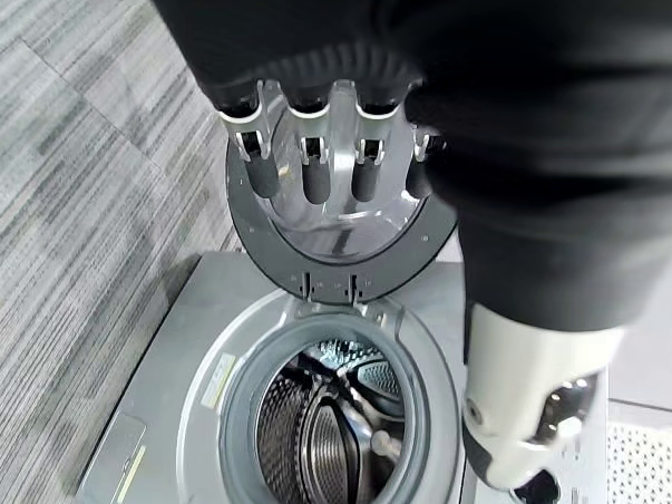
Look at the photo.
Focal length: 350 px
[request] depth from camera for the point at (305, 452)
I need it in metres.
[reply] 0.816 metres from the camera.
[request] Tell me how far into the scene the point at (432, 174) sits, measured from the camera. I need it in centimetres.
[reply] Depth: 7.0 centimetres.
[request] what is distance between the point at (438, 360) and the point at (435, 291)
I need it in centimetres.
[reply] Around 10.6 centimetres, point to point.
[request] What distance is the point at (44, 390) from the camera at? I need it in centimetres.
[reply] I'd say 58.8 centimetres.
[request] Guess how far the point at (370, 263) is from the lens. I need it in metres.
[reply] It's 0.530 metres away.
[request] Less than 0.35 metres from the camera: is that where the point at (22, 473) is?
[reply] no
